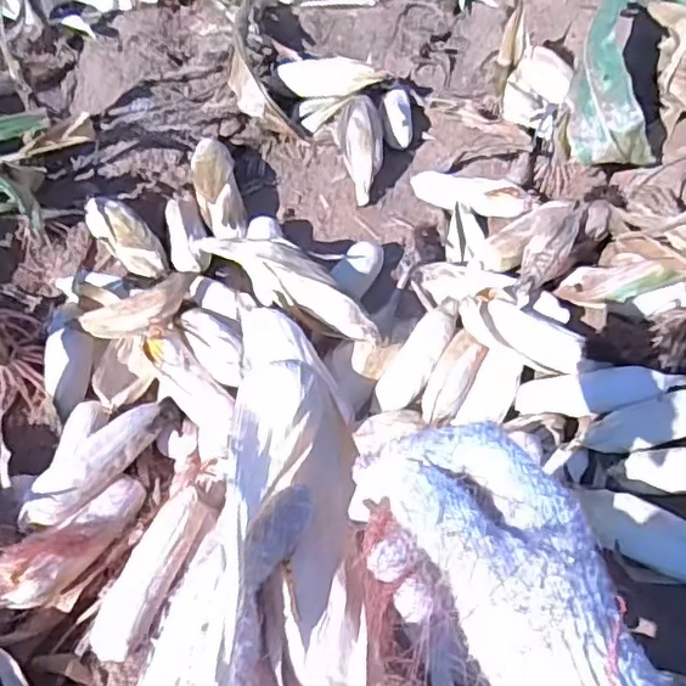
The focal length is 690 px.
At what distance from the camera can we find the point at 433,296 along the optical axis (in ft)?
3.277

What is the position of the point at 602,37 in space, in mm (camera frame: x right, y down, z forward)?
(369, -435, 981)

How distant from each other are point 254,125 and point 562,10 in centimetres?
64.2

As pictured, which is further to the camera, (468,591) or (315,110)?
(315,110)

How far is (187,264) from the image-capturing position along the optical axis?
998 mm

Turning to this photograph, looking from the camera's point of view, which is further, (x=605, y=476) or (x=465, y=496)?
(x=605, y=476)

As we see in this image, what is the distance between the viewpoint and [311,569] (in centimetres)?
31.6

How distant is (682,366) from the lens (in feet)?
2.888

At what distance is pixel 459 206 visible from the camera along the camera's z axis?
1077mm

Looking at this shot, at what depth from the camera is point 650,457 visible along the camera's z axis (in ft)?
2.629

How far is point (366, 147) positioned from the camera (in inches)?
44.60

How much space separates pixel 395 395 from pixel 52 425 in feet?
1.473

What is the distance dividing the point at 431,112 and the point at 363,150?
8.75 inches

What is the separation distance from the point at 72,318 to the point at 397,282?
0.465 metres

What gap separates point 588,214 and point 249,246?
486mm

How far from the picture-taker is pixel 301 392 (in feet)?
1.148

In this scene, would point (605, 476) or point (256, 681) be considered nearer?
point (256, 681)

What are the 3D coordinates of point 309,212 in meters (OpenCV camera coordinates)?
(-0.055, -0.216, 1.139)

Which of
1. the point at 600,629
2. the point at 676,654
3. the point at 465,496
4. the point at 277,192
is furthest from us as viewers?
the point at 277,192

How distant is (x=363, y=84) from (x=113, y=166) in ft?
1.522

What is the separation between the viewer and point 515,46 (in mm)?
1175

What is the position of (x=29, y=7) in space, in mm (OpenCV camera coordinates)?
(-622, -665, 1369)

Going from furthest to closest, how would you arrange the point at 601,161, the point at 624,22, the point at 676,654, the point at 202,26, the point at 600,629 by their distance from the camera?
the point at 202,26, the point at 624,22, the point at 601,161, the point at 676,654, the point at 600,629
